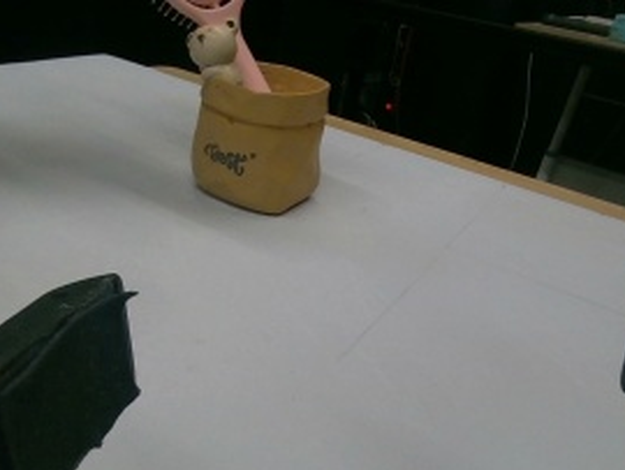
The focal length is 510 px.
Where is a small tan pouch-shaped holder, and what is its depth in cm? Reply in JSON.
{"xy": [258, 128], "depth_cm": 28.8}
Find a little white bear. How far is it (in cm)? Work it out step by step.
Position in the image: (211, 40)
Opposite edges: (191, 55), (235, 52)
Size in pixels = √((235 − 191)² + (55 − 52)²) = 44 px
Real size ≈ 2.5 cm
Depth = focal length × real size / size in pixels = 510 × 2.5 / 44 = 29.0 cm
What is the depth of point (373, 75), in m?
1.917
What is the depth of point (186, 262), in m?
0.263
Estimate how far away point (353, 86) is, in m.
1.876
